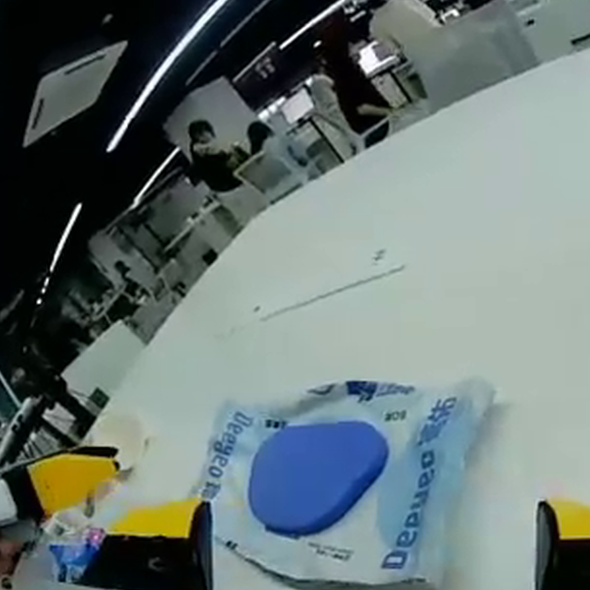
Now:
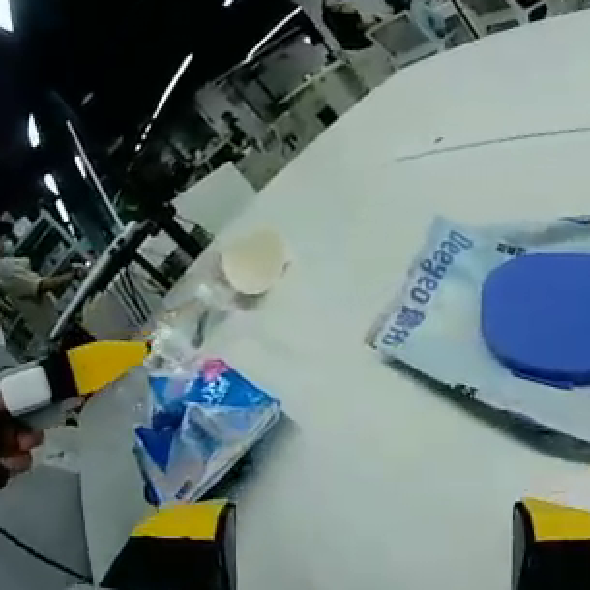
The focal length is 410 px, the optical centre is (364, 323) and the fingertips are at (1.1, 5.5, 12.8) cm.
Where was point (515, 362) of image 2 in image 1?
[265, 521]
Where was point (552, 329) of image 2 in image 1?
[287, 493]
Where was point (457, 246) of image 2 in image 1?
[240, 426]
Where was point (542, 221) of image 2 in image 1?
[297, 395]
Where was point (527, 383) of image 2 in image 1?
[272, 536]
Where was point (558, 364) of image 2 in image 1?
[287, 521]
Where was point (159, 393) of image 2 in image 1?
[59, 559]
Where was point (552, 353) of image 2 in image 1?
[285, 512]
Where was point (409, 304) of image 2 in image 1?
[209, 480]
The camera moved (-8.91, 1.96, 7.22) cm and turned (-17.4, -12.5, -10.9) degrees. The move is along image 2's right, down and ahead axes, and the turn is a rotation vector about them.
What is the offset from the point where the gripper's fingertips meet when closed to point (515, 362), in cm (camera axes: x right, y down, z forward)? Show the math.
Match in image 1: (265, 521)
Lens distortion: too large to triangulate
Depth ≈ 17.3 cm
Right of the camera ≈ 6.7 cm
Down from the camera ≈ 1.7 cm
Offset = (right, down, depth) − fingertips = (6.7, 1.7, 17.3) − (1.1, 5.5, 12.8) = (5.6, -3.8, 4.5) cm
Would closing now pinch that exact spot? no
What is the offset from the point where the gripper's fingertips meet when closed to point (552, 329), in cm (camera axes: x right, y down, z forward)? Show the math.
Match in image 1: (287, 493)
Lens distortion: too large to triangulate
Depth ≈ 17.0 cm
Right of the camera ≈ 8.4 cm
Down from the camera ≈ 0.3 cm
Offset = (right, down, depth) − fingertips = (8.4, 0.3, 17.0) − (1.1, 5.5, 12.8) = (7.3, -5.2, 4.2) cm
Would closing now pinch that exact spot? no
